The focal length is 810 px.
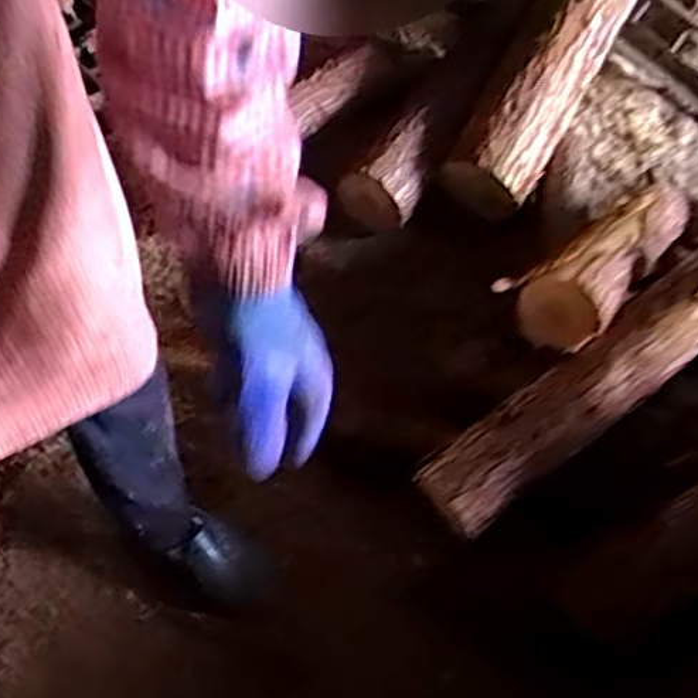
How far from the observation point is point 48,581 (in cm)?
103.0

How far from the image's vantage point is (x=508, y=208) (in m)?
1.32

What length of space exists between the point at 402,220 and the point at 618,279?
1.328 ft

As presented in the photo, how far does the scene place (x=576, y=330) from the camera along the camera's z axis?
0.98 m

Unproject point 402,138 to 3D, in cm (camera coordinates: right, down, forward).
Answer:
(9.1, -35.6, 136.4)

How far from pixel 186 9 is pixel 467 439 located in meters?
0.73

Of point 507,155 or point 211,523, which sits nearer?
point 211,523

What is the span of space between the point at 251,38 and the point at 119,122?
0.09 m

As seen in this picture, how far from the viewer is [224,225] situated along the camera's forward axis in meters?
0.41

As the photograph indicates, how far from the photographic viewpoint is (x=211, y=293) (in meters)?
0.44

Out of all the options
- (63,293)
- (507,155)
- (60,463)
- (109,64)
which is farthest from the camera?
(507,155)

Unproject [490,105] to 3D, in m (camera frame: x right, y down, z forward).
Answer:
(0.248, -0.427, 1.414)

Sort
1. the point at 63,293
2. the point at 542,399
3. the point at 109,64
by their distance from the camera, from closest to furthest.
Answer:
the point at 109,64 < the point at 63,293 < the point at 542,399

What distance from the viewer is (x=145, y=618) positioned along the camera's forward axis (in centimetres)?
101.0

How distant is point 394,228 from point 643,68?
72.4 cm

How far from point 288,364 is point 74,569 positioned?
712mm

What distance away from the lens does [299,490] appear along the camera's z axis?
3.644 feet

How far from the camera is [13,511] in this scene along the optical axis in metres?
1.07

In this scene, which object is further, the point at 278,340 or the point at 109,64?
the point at 278,340

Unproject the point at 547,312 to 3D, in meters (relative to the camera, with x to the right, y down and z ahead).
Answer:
(0.244, -0.045, 1.002)

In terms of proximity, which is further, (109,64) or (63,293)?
(63,293)

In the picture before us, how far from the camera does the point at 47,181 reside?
0.54 metres

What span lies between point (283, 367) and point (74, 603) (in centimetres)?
70.2
